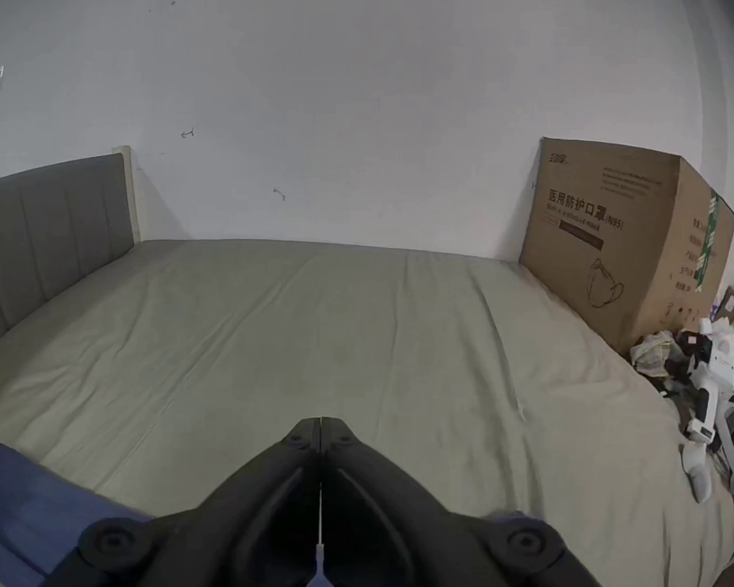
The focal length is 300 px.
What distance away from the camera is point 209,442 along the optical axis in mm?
281

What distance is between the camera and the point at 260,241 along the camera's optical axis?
0.966 meters

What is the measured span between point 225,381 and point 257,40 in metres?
1.006

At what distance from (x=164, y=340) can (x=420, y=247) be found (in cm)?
86.4

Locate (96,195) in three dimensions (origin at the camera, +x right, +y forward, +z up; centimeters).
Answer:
(-83.1, 63.1, 32.0)

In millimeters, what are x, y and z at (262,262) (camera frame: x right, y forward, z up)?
(-287, 784, 86)

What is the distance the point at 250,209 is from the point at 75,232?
0.589m

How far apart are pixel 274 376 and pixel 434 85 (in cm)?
96.6

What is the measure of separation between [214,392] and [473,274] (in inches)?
30.45

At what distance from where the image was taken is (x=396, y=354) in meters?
0.488

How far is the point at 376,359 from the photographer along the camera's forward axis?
47.0cm

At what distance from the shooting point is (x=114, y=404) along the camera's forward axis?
28.3 centimetres

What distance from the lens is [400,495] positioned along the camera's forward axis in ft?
0.212

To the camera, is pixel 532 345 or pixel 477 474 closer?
pixel 477 474

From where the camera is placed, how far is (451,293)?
2.415ft

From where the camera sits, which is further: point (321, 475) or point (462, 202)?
point (462, 202)

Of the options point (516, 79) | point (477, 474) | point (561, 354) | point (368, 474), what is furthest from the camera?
point (516, 79)

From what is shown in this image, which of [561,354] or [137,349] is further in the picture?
[561,354]

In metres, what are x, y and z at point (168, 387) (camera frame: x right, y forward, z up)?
(-0.275, 0.340, -0.134)

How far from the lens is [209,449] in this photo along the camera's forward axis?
10.77 inches

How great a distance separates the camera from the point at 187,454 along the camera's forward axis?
0.259 m

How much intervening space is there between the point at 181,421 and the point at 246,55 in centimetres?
103.2

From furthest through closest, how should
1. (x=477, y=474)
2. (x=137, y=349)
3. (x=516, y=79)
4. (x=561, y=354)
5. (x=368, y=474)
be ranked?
1. (x=516, y=79)
2. (x=561, y=354)
3. (x=137, y=349)
4. (x=477, y=474)
5. (x=368, y=474)
